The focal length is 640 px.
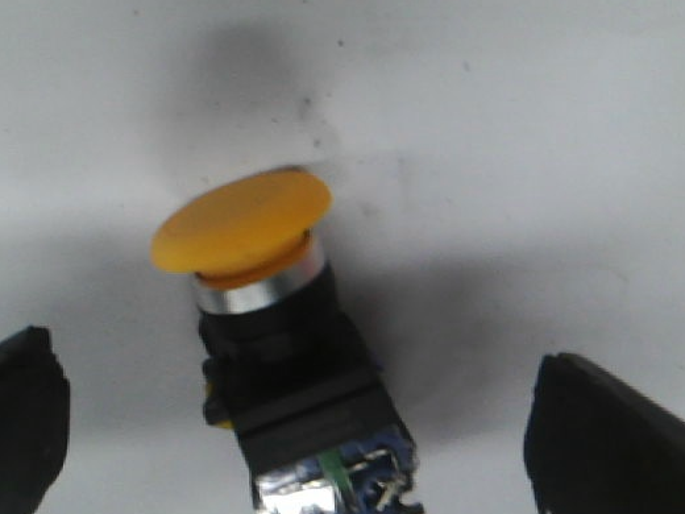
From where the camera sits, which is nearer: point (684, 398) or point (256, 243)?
point (256, 243)

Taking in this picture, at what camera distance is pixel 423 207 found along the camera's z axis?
15.5 centimetres

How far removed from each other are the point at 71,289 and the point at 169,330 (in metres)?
0.02

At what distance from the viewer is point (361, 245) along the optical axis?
15.4cm

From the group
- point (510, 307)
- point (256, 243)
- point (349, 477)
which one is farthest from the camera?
point (510, 307)

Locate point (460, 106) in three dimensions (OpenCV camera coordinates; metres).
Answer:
(0.027, -0.035, 0.150)

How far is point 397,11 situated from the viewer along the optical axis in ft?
0.47

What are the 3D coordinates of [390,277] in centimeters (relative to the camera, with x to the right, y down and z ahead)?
(1.2, 0.5, 15.8)

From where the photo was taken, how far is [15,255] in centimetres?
14.0

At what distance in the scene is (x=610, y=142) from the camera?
15.9 cm

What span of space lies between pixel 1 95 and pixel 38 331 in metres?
0.07

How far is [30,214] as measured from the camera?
5.46 inches

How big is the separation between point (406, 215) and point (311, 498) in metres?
0.07

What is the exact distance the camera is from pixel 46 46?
0.430 ft

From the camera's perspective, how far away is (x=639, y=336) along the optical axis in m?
0.17

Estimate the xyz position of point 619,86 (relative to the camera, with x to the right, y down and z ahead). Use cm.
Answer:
(6.5, -4.0, 15.6)

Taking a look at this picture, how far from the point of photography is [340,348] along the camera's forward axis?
0.444 feet

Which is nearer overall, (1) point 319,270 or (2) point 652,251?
(1) point 319,270

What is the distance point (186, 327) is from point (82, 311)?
2.4cm

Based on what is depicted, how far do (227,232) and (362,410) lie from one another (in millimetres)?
47

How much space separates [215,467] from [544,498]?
0.293 ft

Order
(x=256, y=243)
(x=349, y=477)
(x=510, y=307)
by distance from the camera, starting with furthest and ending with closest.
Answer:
(x=510, y=307) > (x=349, y=477) > (x=256, y=243)
